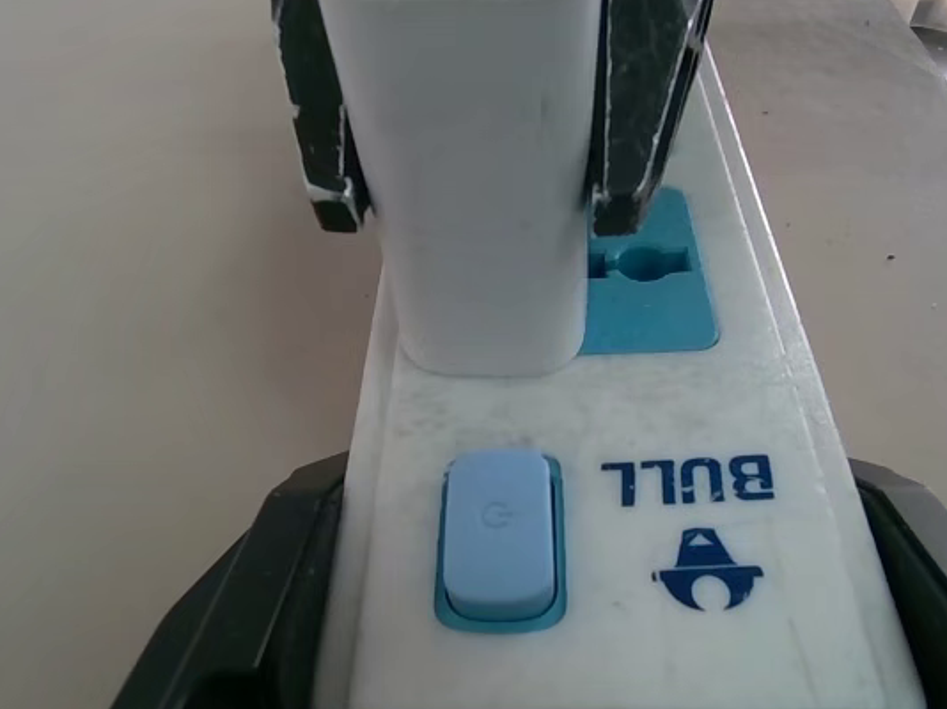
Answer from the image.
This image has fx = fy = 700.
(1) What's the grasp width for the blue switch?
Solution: roughly 13 millimeters
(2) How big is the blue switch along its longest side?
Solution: roughly 20 millimeters
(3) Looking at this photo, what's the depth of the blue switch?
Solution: roughly 72 millimeters
